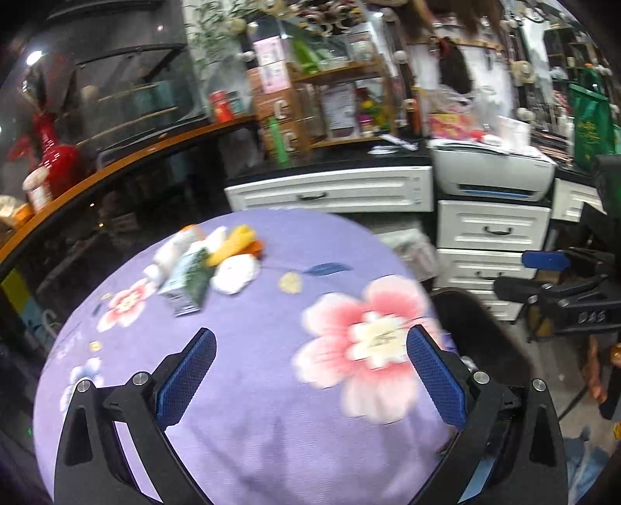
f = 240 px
**Question:** Let me know the depth of pixel x=145, y=138. (Unit: centimetres) Round it.
**Answer:** Maybe 63 cm.

**Question:** curved wood-topped counter visible?
**Answer:** yes

**Question:** What's the as-the-crow-flies distance from pixel x=162, y=143 to pixel x=150, y=148, in centimetres? Round it.
**Answer:** Just about 5 cm.

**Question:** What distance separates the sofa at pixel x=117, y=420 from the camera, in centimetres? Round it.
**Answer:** I don't see the sofa anywhere in the frame.

**Question:** round table visible?
**Answer:** yes

